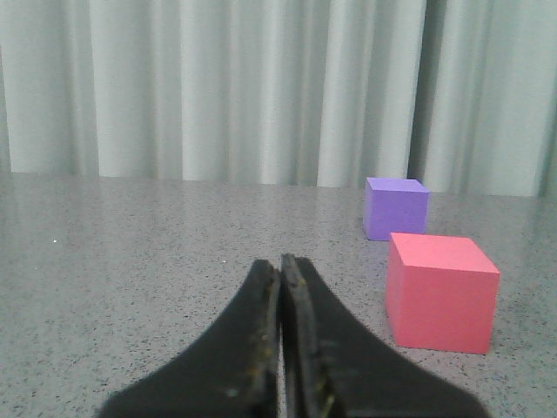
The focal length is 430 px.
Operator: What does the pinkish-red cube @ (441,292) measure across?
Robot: roughly 7.8 centimeters
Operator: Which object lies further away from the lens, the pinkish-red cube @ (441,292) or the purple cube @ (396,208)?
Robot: the purple cube
